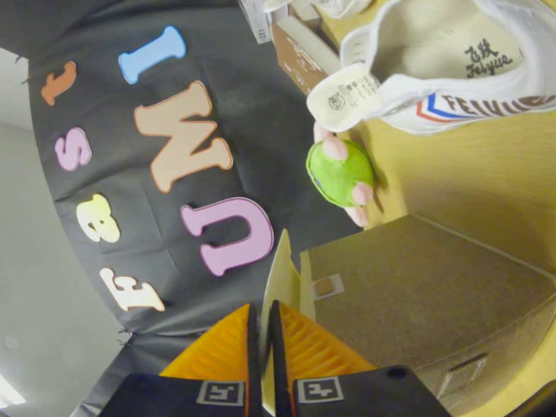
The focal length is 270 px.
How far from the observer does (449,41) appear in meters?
0.098

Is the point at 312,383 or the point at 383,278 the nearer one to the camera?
the point at 312,383

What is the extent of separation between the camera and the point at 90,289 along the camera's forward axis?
115.5 centimetres

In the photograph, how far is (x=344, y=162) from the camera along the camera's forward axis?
42.8 cm

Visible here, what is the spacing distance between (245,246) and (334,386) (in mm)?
928

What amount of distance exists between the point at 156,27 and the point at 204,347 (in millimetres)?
1190

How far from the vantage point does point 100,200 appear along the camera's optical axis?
0.995 metres

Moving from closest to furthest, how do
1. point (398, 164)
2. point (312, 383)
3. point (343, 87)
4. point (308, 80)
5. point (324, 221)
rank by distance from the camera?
point (312, 383), point (343, 87), point (398, 164), point (308, 80), point (324, 221)

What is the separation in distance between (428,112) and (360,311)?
0.154 meters

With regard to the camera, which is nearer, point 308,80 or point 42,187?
point 308,80

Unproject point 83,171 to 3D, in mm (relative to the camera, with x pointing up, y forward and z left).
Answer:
(189, 965, 869)

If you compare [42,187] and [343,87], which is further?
[42,187]

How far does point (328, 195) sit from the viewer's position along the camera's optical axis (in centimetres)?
47.9

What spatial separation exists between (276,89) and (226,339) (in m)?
0.881

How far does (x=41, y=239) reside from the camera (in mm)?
1075

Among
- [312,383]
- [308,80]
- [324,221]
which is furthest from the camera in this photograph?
[324,221]

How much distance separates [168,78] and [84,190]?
0.687 metres

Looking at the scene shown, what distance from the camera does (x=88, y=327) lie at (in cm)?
115.0

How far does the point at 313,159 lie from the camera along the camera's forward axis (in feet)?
1.571

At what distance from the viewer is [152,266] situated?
3.432 feet

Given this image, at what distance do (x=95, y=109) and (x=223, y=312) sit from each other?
3.789 ft

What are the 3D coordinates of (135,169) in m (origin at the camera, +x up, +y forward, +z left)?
(0.174, 0.939, 0.559)

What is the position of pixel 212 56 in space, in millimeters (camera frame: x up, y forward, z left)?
(615, 784, 222)
